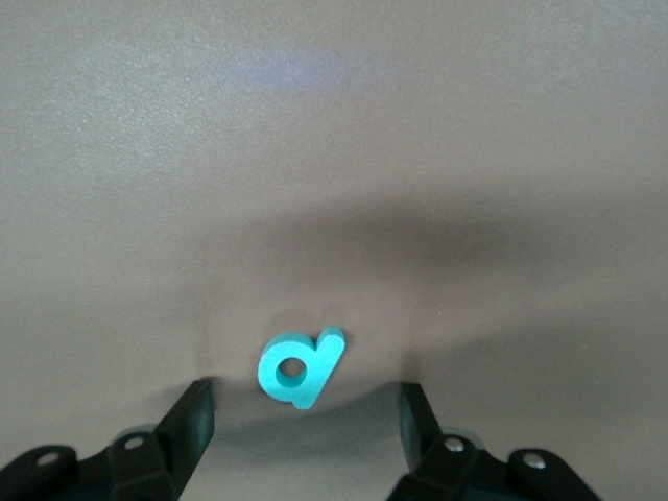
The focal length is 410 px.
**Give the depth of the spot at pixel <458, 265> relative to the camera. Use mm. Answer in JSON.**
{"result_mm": 144}

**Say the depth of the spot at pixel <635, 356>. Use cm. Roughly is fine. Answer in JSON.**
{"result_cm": 15}

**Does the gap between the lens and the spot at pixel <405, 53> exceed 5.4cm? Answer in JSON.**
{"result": true}

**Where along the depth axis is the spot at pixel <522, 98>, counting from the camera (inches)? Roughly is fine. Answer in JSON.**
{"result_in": 5}

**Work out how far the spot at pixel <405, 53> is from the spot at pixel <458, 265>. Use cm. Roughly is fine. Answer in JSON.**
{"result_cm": 7}

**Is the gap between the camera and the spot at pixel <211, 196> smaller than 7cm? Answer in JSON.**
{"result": false}

